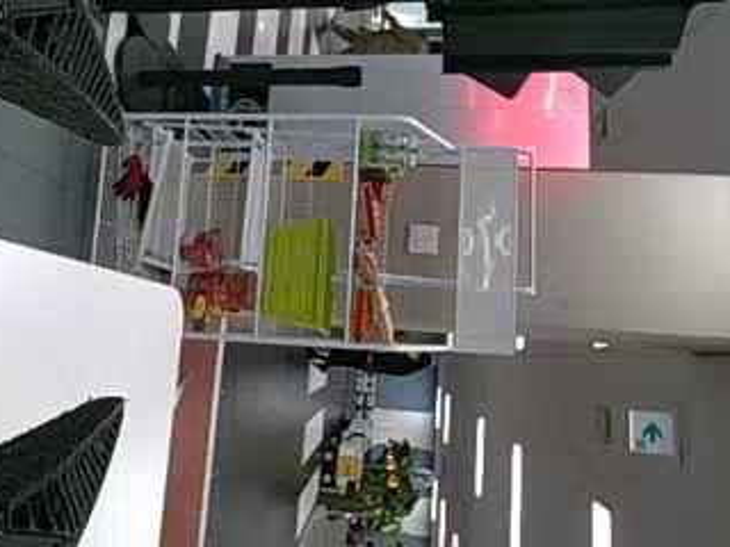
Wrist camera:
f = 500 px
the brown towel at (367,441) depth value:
Can't see any brown towel
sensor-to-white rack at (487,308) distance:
1.69 meters
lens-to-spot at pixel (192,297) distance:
1.53 meters
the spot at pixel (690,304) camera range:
2.09 meters
